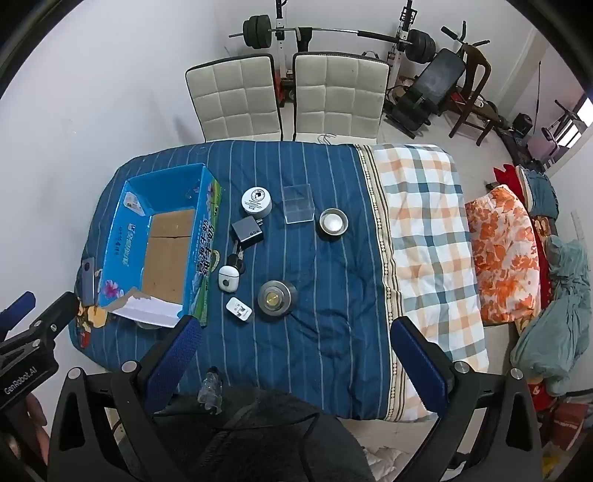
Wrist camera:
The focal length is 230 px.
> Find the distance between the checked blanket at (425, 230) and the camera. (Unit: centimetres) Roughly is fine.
50 cm
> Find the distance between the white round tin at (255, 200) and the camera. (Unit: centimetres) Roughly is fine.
51 cm
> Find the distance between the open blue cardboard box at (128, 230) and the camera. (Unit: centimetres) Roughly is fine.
47 cm
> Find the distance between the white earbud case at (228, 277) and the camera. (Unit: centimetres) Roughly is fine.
46 cm
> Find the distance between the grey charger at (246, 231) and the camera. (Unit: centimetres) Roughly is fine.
49 cm
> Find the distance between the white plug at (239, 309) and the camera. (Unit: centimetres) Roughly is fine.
42 cm
